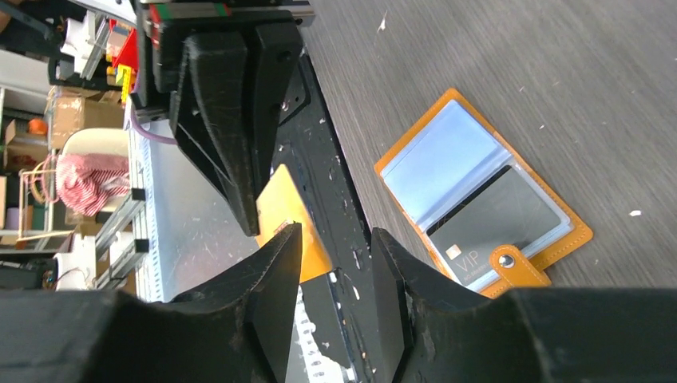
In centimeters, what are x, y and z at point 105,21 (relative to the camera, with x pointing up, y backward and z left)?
(51.9, -103.7, 71.3)

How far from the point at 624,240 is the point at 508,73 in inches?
5.65

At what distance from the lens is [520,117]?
0.26m

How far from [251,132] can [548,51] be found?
22.6 centimetres

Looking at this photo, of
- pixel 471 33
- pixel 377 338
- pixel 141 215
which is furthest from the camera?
pixel 141 215

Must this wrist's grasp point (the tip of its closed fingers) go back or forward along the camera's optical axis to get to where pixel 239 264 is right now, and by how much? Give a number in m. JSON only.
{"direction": "back", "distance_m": 0.051}

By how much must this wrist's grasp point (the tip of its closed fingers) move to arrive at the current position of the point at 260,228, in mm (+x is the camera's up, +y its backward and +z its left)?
(-5, -62, 46)

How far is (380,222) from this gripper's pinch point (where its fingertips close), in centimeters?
19.1

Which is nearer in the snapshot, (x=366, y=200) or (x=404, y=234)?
(x=404, y=234)

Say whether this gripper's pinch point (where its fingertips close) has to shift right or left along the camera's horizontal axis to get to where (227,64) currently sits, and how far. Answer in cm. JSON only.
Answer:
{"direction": "left", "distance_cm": 4.5}

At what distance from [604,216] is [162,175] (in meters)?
0.70

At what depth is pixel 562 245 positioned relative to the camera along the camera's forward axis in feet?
0.75

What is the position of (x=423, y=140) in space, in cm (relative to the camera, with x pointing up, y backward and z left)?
(4.6, -30.5, -7.3)

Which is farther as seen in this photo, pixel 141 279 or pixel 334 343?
pixel 141 279

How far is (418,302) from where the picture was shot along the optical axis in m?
0.07

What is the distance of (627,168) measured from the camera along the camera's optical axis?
8.53 inches

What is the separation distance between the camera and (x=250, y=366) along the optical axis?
0.225 ft

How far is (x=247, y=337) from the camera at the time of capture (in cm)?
6.7

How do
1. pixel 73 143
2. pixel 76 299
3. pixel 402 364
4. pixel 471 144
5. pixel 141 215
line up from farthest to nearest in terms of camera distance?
pixel 73 143 > pixel 141 215 > pixel 471 144 > pixel 402 364 > pixel 76 299

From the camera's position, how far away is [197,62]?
5.45 inches

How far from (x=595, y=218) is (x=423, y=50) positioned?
0.20 m

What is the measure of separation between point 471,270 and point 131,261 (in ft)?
2.30

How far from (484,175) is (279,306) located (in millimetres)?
214

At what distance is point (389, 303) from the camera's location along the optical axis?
9.0 centimetres

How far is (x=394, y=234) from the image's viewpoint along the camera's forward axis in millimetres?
324

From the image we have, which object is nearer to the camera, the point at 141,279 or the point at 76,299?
the point at 76,299

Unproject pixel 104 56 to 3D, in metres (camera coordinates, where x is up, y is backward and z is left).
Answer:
(0.527, -1.318, 0.909)
